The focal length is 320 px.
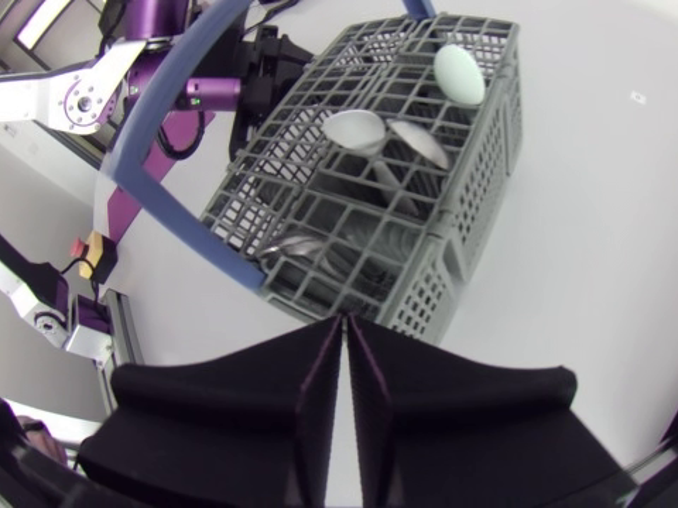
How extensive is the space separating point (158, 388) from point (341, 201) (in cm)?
12.3

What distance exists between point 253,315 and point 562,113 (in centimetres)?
36.3

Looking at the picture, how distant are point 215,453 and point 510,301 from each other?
0.218 meters

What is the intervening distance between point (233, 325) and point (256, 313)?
0.105 ft

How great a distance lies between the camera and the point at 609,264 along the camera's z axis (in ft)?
0.568

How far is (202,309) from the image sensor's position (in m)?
0.342

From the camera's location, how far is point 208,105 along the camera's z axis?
0.751 ft

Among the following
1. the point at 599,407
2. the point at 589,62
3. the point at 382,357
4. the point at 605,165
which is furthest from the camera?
the point at 589,62

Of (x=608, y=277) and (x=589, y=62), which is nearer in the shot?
(x=608, y=277)

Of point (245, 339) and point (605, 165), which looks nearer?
point (605, 165)

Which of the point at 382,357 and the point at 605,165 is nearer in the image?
the point at 382,357

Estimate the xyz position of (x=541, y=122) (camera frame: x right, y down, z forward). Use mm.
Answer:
(191, -122, 240)

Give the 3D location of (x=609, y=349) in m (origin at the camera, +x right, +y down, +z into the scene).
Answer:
(0.182, 0.068, 0.154)

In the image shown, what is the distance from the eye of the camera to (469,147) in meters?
0.136

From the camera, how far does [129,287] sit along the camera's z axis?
1.482 ft

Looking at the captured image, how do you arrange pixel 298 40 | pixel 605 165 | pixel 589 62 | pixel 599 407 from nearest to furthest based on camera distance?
1. pixel 599 407
2. pixel 605 165
3. pixel 589 62
4. pixel 298 40

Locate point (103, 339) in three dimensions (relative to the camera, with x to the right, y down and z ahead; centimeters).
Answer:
(-32.2, 12.1, 34.3)

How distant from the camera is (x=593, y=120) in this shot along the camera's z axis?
8.37 inches

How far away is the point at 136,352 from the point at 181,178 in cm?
29.6

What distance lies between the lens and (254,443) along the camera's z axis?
3.7 cm

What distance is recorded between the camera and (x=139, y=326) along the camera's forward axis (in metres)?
0.396

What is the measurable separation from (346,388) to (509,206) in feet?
0.629

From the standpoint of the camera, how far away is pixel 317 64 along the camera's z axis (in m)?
0.211
